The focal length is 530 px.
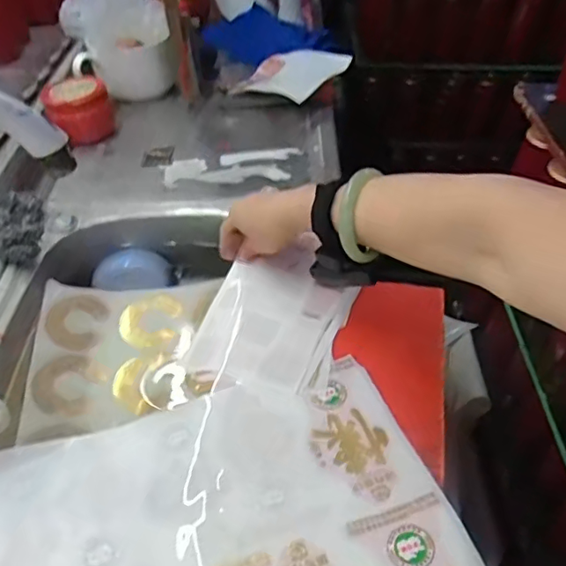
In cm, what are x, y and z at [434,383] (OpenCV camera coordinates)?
(14.0, 9.6, 47.8)

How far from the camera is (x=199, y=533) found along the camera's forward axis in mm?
379

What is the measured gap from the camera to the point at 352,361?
0.511 m

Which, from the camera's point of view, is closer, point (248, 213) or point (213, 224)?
point (248, 213)

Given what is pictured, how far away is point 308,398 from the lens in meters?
0.479

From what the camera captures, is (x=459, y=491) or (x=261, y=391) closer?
(x=261, y=391)

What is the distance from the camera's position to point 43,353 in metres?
0.640

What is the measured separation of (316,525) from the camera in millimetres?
377

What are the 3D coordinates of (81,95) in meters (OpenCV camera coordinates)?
(-0.307, -0.271, 0.885)

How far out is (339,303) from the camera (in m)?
0.561

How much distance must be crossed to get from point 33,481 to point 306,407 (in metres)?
0.242

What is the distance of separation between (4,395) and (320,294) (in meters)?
0.368

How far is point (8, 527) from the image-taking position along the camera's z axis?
392 millimetres

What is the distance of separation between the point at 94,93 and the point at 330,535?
77.3 centimetres

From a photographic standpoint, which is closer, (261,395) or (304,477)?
(304,477)

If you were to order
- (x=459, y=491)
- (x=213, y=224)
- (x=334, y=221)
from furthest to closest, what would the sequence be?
(x=459, y=491) → (x=213, y=224) → (x=334, y=221)

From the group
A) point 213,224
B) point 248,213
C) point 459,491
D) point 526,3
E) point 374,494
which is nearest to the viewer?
point 374,494

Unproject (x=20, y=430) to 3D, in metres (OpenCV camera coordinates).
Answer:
(-0.293, 0.169, 0.572)

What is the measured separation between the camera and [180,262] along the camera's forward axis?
0.792 meters

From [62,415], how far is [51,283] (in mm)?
195

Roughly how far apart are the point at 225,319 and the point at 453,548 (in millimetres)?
331

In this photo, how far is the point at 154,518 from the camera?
15.45 inches

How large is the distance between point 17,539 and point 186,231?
0.458m
